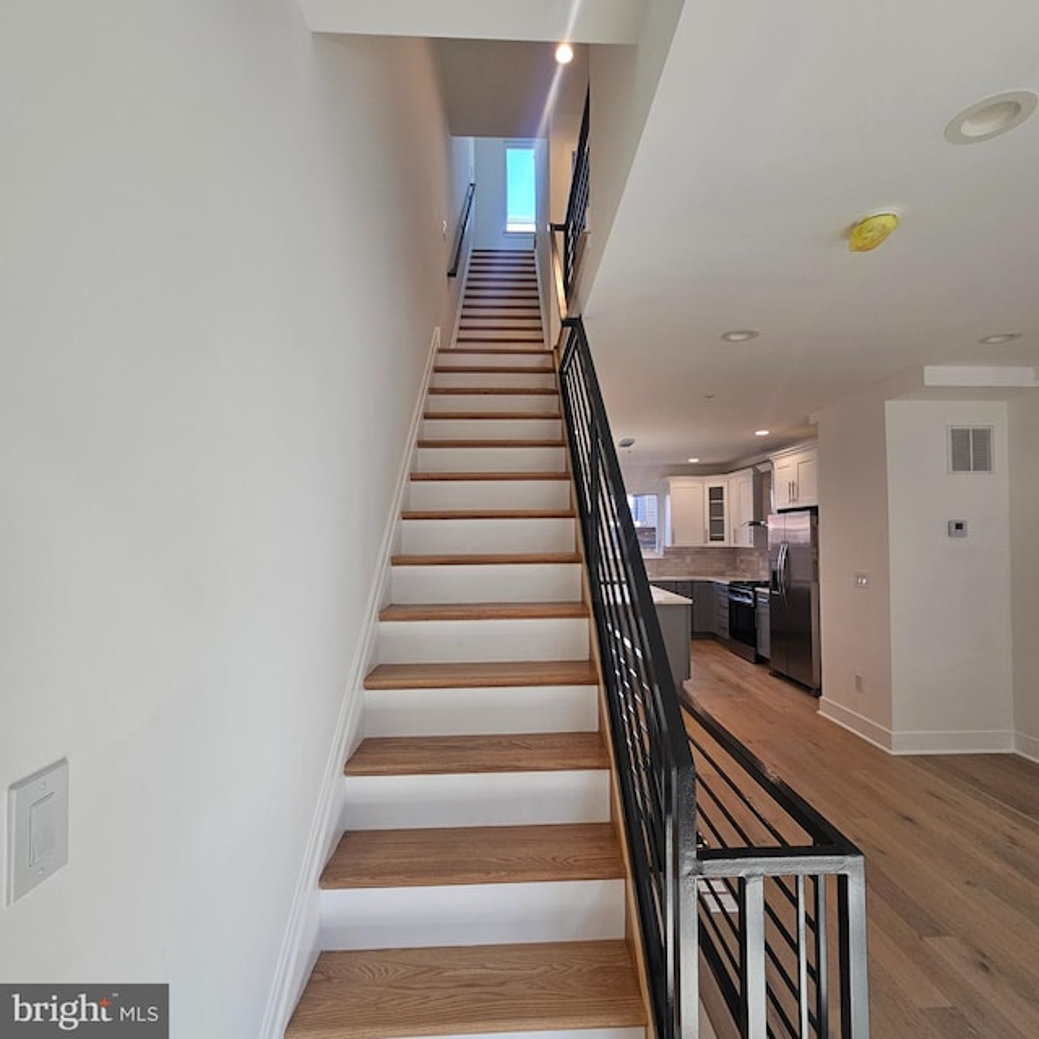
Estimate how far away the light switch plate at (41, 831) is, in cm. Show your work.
Opposite edges: (65, 759), (6, 904)
Real size ~ 18.5 cm
Size in the image = sqrt((65 - 6)**2 + (904 - 759)**2) = 157 px
Focal length ~ 560 px
Distance from the camera = focal length * real size / size in the image = 560 * 18.5 / 157 = 66.0 cm
